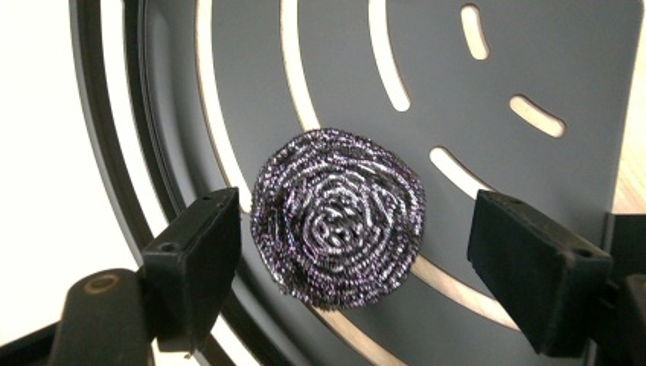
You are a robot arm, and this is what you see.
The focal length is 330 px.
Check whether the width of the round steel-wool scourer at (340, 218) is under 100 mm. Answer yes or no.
Yes.
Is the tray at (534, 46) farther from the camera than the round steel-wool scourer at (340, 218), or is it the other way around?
tray
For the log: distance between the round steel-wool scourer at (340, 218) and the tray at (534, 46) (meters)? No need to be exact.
0.12
